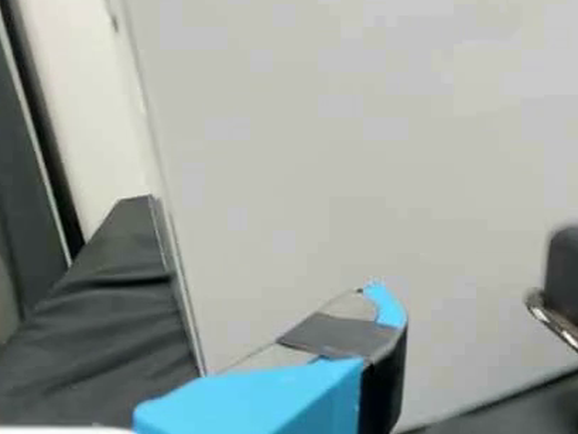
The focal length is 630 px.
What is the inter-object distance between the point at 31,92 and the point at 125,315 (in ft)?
2.382

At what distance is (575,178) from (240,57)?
0.192 m

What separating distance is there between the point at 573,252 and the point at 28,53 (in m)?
1.052

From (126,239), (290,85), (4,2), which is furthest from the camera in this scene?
(4,2)

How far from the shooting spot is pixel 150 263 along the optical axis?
2.232 feet

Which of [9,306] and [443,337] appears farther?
[9,306]

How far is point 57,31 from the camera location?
1.125m

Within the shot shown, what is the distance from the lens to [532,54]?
320mm

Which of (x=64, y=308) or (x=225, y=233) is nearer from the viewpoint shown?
(x=225, y=233)

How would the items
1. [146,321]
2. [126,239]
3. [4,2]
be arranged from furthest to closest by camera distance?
1. [4,2]
2. [126,239]
3. [146,321]

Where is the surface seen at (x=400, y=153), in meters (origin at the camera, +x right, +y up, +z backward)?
(0.056, 0.032, -0.314)

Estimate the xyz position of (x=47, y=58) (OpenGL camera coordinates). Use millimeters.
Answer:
(-428, 280, -1138)

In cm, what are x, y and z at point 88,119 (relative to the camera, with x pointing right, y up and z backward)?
(-37.1, 18.0, -117.8)

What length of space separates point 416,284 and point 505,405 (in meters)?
0.091

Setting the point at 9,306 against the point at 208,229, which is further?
the point at 9,306

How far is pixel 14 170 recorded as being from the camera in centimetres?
110.5

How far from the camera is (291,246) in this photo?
312 millimetres

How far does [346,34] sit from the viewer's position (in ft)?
0.967

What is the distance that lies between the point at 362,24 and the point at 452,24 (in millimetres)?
46

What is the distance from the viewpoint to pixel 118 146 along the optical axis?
1.195 metres

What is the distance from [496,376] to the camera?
357 millimetres

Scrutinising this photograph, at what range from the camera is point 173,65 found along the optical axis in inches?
11.03

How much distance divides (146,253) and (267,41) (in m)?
0.471
